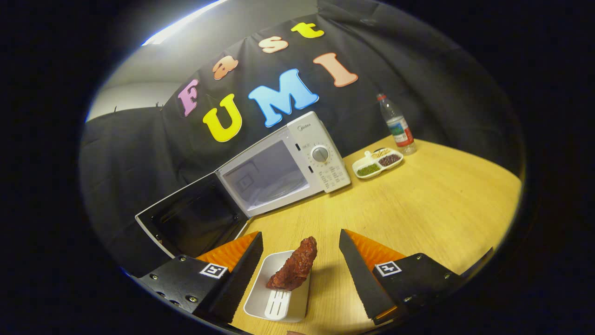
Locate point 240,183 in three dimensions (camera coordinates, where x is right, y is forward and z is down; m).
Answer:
(-0.200, 0.462, 0.037)

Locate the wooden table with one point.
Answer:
[441, 209]

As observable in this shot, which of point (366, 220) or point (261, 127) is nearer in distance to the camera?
point (366, 220)

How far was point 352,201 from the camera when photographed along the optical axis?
31.1 cm

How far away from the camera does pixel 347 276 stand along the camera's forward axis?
0.144 m

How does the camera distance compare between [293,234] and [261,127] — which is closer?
[293,234]

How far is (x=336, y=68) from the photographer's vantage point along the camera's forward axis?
2.122 feet

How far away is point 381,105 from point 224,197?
58.1cm

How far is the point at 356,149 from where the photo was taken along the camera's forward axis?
744 millimetres

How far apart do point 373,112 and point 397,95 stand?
19.7 centimetres

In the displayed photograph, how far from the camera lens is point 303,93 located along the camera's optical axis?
0.718 m

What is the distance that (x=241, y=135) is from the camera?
0.832 metres

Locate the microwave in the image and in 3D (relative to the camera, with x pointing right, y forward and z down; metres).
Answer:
[283, 164], at (-0.051, 0.418, -0.027)

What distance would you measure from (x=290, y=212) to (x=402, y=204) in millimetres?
284

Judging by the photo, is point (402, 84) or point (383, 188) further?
point (402, 84)

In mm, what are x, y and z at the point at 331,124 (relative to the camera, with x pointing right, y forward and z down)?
(149, 738, -287)

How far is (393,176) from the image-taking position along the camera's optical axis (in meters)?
0.310

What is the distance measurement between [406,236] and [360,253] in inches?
4.71

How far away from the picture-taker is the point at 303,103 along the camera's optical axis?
2.401 ft

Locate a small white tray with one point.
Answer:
(260, 293)
